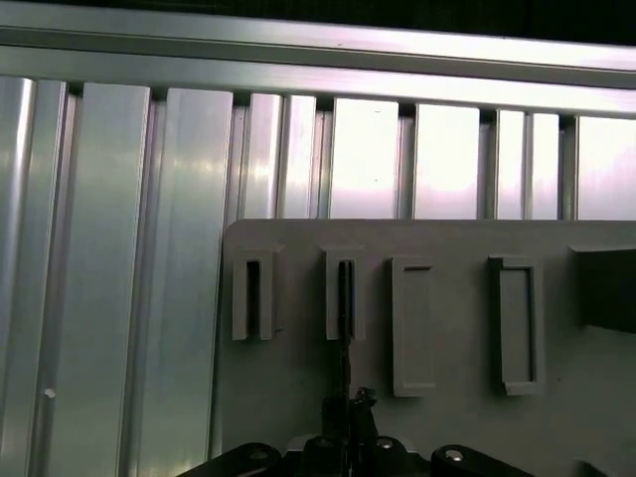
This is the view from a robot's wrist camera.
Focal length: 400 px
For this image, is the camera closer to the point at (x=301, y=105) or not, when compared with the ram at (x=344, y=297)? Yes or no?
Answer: No
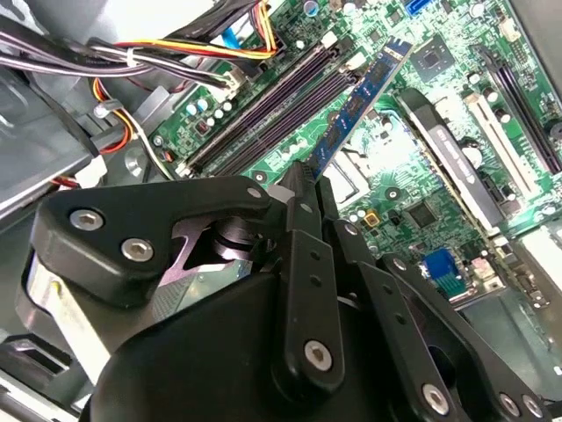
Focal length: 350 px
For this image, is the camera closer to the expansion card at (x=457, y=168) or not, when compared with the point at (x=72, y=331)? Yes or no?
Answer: No
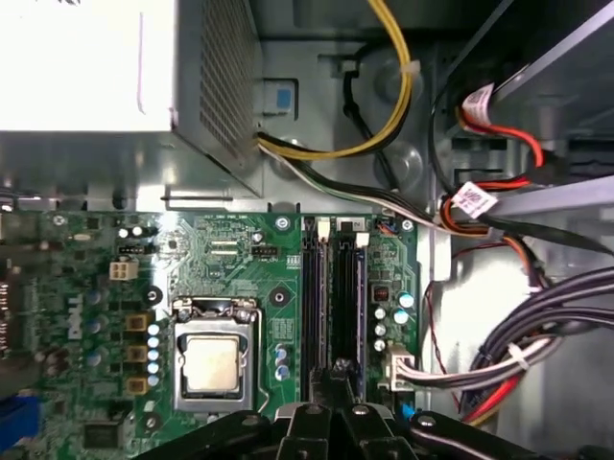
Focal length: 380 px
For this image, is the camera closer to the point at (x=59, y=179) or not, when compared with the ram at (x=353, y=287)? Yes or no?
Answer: Yes
